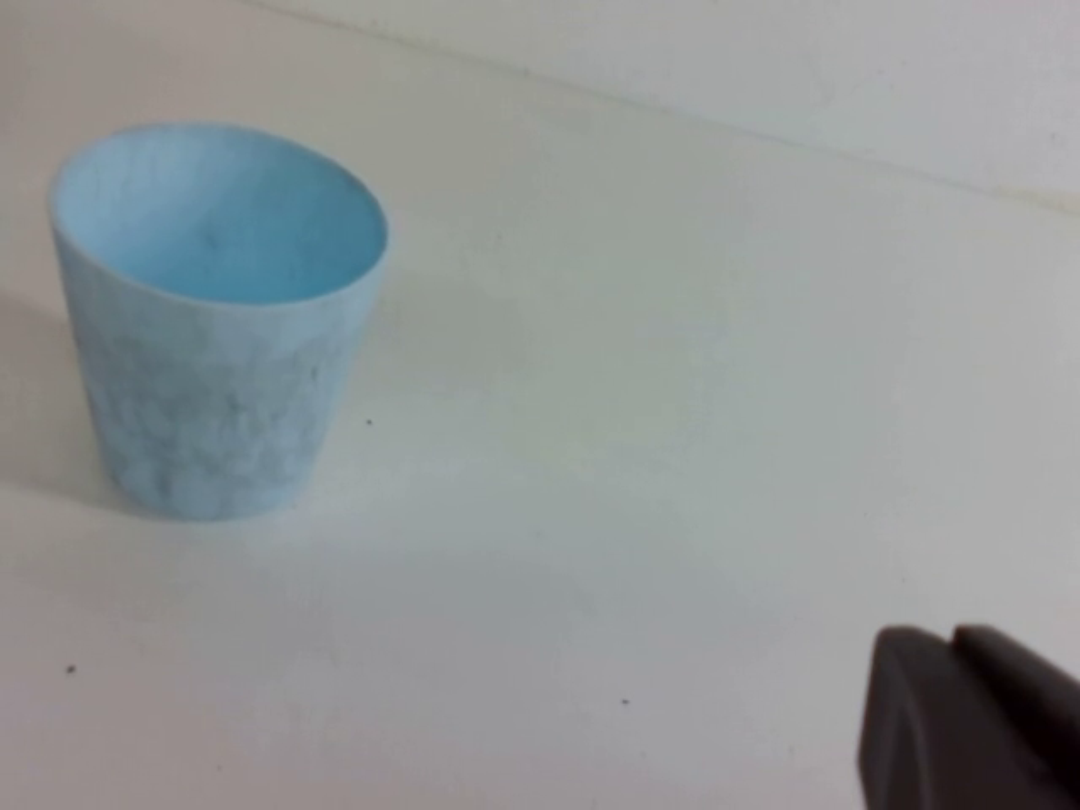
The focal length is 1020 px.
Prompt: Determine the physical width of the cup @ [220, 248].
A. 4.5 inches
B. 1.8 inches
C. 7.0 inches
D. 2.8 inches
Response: D

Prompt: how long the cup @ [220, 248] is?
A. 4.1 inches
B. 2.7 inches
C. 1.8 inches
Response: A

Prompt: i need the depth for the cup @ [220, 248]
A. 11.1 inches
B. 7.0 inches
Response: A

